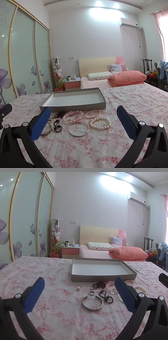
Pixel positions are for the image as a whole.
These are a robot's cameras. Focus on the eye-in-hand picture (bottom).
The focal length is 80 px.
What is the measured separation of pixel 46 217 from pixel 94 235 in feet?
4.599

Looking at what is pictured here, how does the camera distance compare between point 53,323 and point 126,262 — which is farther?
point 126,262

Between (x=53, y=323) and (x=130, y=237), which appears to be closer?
(x=53, y=323)

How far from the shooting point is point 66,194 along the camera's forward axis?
1954 mm

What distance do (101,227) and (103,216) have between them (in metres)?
0.370

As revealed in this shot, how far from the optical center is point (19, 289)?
0.753 ft

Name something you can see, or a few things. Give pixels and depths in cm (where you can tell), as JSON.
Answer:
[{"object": "pink floral tablecloth", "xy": [52, 315], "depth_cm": 17.3}, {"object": "pearl earring", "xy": [78, 288], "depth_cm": 29.5}, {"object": "shallow grey tray", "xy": [102, 278], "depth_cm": 34.3}, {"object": "orange duvet", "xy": [128, 252], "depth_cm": 132.7}, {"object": "silver ring", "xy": [92, 293]}, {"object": "pink nightstand", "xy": [70, 250], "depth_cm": 212.4}]

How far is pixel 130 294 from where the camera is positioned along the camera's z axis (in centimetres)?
7.1

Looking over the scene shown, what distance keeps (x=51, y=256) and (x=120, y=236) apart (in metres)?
2.113

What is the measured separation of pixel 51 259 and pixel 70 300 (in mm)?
375

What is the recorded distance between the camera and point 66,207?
81.97 inches

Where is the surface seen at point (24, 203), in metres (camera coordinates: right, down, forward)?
(-0.873, -0.777, 0.840)

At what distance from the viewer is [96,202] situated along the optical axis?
211.9 cm

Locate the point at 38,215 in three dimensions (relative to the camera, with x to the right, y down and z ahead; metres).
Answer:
(-0.873, -0.780, 1.323)

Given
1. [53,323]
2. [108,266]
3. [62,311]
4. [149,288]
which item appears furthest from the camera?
[108,266]

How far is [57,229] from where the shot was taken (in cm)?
207.2

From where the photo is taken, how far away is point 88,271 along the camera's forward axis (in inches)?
17.15

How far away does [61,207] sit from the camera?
2.062 metres
